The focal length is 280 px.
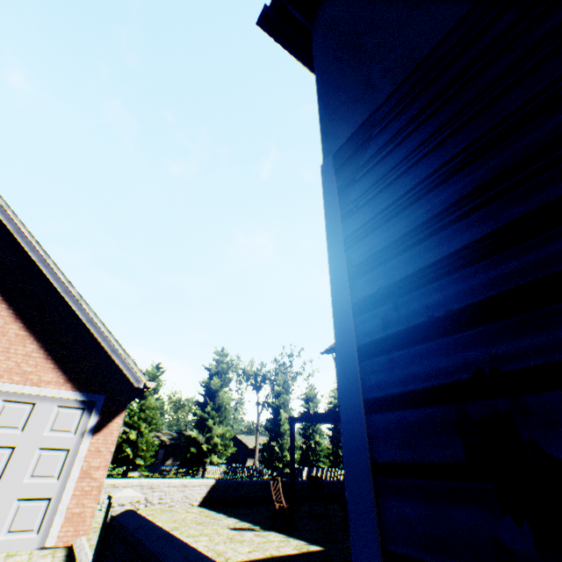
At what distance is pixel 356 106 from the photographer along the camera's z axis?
7.14ft

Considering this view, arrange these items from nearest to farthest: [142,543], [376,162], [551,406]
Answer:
[551,406] < [376,162] < [142,543]

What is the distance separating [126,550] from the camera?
120 inches

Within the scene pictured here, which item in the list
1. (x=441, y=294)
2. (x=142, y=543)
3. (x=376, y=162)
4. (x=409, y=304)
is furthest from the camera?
(x=142, y=543)

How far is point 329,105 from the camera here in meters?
2.61

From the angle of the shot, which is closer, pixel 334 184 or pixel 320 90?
pixel 334 184

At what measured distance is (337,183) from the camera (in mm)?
2035

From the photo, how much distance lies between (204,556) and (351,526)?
1.66 metres

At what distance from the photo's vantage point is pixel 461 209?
3.79 ft

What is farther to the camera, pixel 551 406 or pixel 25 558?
pixel 25 558

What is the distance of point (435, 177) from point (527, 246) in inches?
21.8

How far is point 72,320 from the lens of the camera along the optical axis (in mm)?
7895

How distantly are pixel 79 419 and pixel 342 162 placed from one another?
8660 millimetres

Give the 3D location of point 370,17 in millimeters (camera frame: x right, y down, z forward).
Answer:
(800, -2368, 2521)

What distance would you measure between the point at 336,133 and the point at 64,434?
28.8ft

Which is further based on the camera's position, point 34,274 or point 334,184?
point 34,274

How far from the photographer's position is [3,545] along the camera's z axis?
5605 mm

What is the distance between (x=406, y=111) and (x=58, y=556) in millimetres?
9241

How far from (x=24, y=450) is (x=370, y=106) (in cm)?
925

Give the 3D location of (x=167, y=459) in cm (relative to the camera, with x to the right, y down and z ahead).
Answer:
(-1954, 3070, 4828)

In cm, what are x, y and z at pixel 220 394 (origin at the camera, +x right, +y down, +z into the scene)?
(-707, 1337, 3303)

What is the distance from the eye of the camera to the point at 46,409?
6.83m

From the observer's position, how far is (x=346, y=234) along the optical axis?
1750mm
